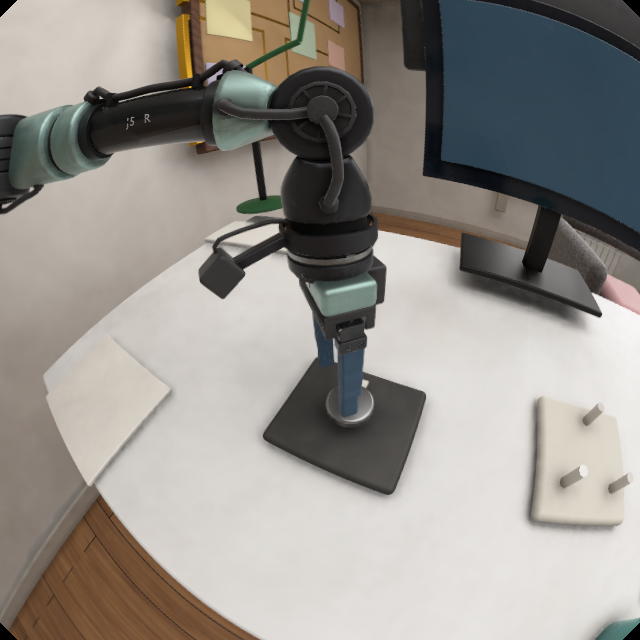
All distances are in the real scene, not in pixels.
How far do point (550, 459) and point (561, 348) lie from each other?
0.825ft

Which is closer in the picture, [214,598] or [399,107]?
[214,598]

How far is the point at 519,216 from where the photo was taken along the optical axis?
7.217ft

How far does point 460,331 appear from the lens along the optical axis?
40.1 centimetres

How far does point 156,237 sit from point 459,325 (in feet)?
3.60

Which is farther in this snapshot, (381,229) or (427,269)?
(381,229)

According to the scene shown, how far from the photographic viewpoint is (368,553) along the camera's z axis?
182 mm

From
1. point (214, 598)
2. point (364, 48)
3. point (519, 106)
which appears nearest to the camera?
point (214, 598)

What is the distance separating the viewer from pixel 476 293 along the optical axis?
479 mm

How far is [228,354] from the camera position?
393 millimetres

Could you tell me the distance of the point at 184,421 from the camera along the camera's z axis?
303 millimetres

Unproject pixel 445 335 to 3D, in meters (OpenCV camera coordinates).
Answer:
(0.203, 0.025, 0.397)

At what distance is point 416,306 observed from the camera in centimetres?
45.6

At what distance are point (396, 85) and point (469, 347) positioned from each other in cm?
303.2

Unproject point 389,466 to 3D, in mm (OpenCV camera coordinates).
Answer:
(72, 152, 240)

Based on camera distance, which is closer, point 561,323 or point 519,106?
point 519,106

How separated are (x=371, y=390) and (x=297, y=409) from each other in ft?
0.30

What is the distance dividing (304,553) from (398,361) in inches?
10.84

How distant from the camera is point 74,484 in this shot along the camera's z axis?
2.151 ft

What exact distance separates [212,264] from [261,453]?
22.2 cm

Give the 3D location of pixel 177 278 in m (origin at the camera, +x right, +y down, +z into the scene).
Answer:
(-0.354, -0.103, 0.590)

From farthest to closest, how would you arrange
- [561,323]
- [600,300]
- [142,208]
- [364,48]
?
[364,48], [142,208], [600,300], [561,323]

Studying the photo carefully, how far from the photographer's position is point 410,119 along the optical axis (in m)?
2.15
